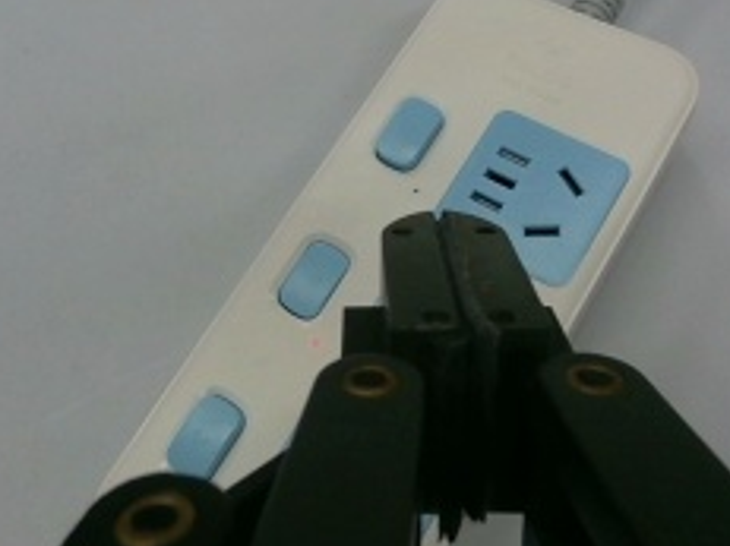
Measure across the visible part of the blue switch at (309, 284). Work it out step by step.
Actual size ≈ 1.8 cm
Edges: (292, 310), (336, 244)
Size in the image = √((336 - 292)² + (310 - 244)²) = 79 px
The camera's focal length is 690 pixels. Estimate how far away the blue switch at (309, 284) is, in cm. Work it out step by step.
Distance = focal length · actual size / size in the image = 690 · 1.8 / 79 = 15.7 cm
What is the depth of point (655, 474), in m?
0.057
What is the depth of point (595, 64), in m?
0.165
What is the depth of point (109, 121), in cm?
22.3
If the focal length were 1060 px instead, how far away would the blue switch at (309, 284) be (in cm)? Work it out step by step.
Distance = focal length · actual size / size in the image = 1060 · 1.8 / 79 = 24.2 cm
